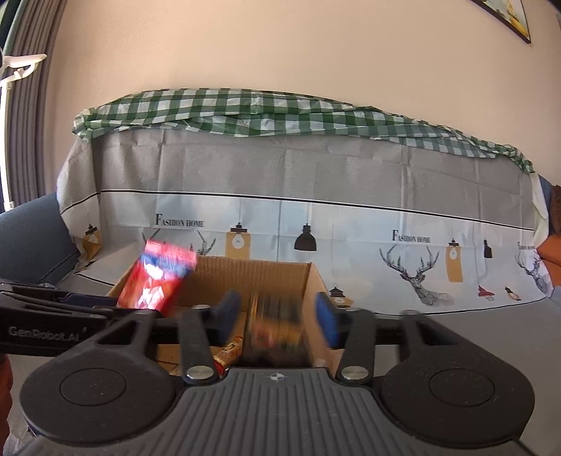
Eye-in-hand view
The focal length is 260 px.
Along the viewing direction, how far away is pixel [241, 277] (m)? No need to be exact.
0.40 meters
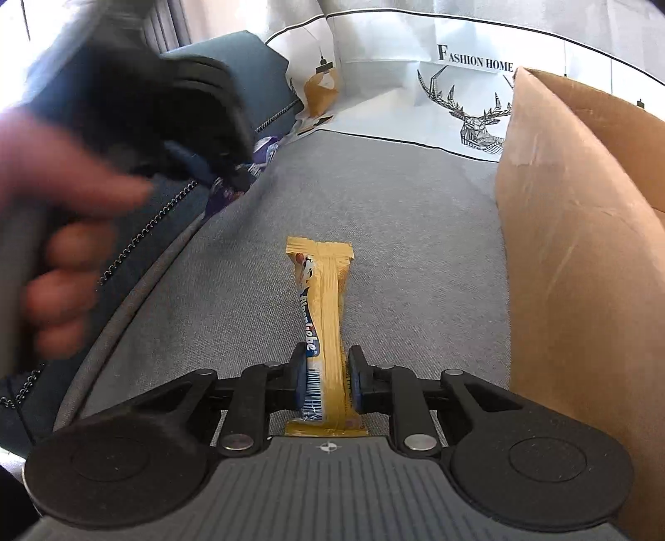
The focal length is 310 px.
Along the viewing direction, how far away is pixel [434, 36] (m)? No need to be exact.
0.34 meters
